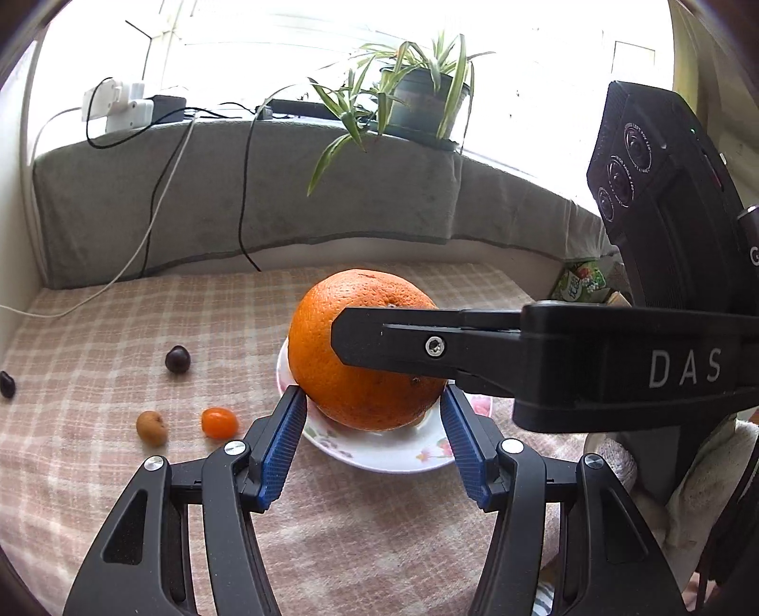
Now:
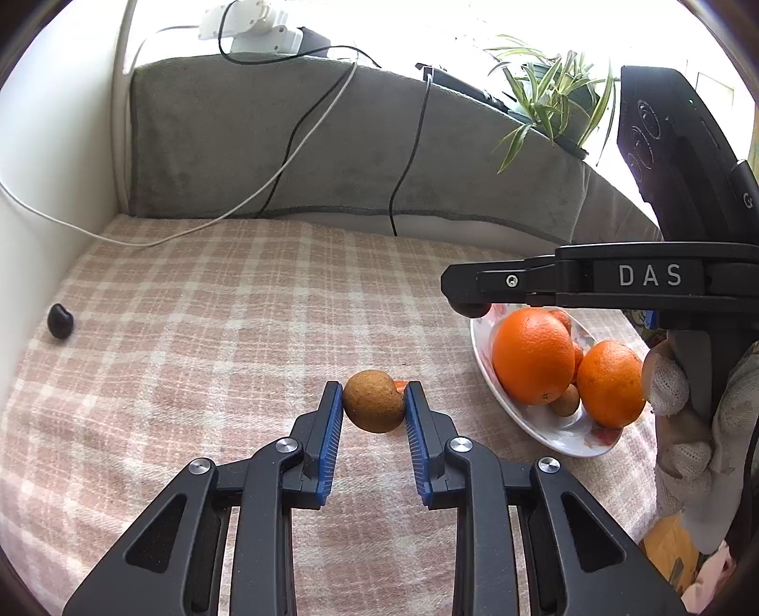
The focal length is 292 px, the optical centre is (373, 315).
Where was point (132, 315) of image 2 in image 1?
[51, 374]
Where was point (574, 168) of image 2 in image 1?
[439, 162]
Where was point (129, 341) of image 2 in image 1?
[49, 394]
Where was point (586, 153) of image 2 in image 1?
[453, 143]
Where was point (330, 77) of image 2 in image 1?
[173, 141]
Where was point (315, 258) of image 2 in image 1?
[177, 308]
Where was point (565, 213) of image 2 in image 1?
[436, 210]
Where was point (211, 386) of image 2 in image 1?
[96, 423]
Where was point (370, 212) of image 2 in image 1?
[231, 253]
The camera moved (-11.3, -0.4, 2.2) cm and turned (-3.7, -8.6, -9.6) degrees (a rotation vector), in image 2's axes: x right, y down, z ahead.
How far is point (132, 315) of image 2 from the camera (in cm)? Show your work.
In image 1: (51, 374)
Lens distortion: too large to triangulate
Depth ≈ 17.3 cm
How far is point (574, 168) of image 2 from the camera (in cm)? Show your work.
In image 1: (439, 162)
Lens distortion: too large to triangulate
Depth ≈ 31.9 cm
